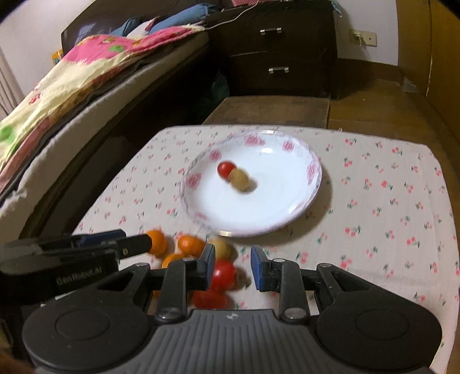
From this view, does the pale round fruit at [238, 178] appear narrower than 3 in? Yes
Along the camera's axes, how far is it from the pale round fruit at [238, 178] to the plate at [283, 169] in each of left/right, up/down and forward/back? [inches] right by 2.5, up by 0.6 and forward by 0.6
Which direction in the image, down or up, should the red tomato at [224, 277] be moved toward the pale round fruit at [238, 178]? up
